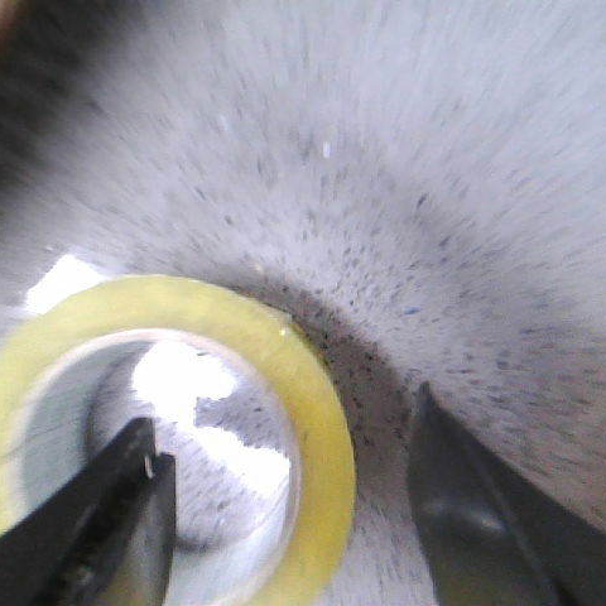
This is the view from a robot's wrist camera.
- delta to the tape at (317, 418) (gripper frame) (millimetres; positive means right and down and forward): 8, 21, 48
